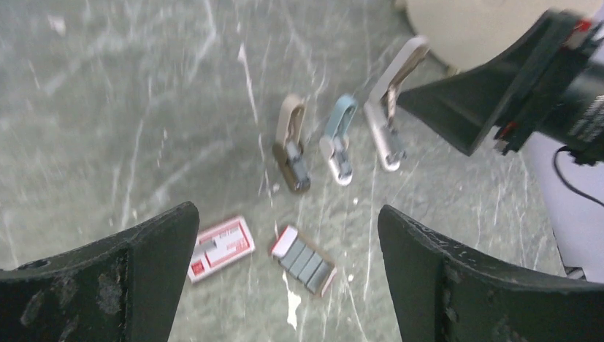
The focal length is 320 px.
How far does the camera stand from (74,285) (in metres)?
0.067

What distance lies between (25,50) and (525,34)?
387mm

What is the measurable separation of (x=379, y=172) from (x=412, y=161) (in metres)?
0.072

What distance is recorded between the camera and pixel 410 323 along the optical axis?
105 mm

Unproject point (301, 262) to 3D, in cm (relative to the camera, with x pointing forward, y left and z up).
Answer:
(34.5, 0.1, -10.0)

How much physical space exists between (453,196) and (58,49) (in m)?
0.539

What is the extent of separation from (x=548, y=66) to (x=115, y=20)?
1.223 feet

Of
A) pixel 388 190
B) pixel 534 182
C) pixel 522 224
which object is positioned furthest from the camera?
pixel 534 182

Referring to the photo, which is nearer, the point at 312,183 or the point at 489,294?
the point at 489,294

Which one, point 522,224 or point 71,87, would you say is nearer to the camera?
point 71,87

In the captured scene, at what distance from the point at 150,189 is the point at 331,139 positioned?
20.5cm

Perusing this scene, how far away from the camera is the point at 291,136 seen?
348 millimetres

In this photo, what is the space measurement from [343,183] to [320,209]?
0.046m

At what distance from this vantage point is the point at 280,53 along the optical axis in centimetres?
40.5

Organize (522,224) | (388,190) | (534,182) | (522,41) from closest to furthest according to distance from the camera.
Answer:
(522,41)
(388,190)
(522,224)
(534,182)

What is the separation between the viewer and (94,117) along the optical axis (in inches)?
11.25

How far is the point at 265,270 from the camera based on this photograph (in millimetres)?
331

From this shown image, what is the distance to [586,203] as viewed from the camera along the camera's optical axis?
62.7 centimetres

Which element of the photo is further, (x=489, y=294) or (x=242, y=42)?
(x=242, y=42)

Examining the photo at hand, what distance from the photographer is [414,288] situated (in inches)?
4.00

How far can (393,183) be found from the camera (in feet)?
1.472

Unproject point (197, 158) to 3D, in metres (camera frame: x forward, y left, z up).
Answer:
(0.323, 0.107, 0.013)

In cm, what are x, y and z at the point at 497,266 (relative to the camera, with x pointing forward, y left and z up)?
(7.8, -4.9, -2.4)
